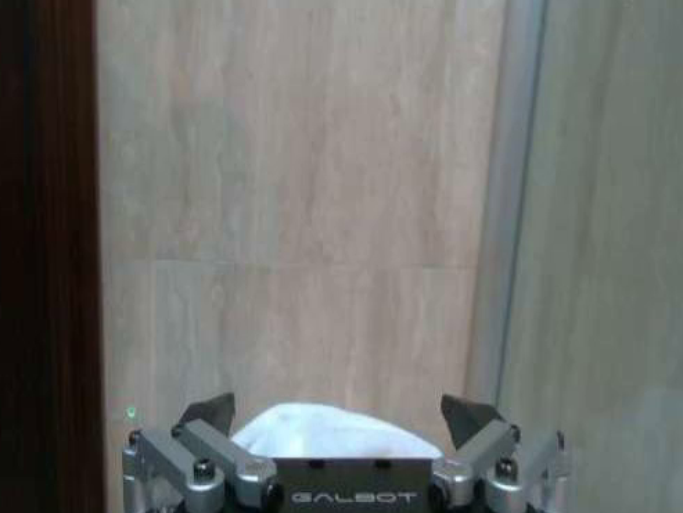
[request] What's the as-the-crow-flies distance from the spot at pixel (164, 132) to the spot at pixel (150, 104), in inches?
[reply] 1.0 in
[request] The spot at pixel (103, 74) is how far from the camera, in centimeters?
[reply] 47.3 cm
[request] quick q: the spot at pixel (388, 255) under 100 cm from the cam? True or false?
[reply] True
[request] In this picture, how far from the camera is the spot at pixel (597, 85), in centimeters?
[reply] 54.8 cm
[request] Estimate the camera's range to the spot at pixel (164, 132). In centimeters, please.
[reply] 49.9 cm
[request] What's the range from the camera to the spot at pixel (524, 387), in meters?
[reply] 0.633 m
